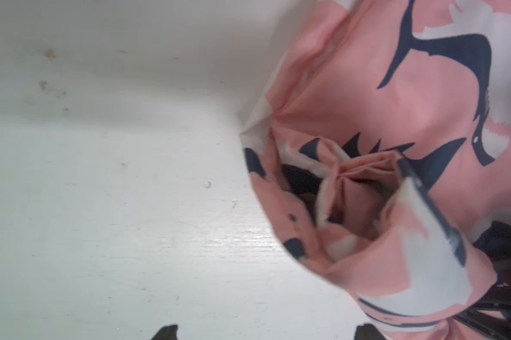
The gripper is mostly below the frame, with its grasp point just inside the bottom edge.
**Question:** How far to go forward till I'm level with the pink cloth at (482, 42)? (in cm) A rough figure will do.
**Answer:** 12 centimetres

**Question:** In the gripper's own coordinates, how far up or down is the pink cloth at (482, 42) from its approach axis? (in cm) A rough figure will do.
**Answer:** up 8 centimetres

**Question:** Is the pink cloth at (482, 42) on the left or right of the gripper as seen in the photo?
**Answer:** right

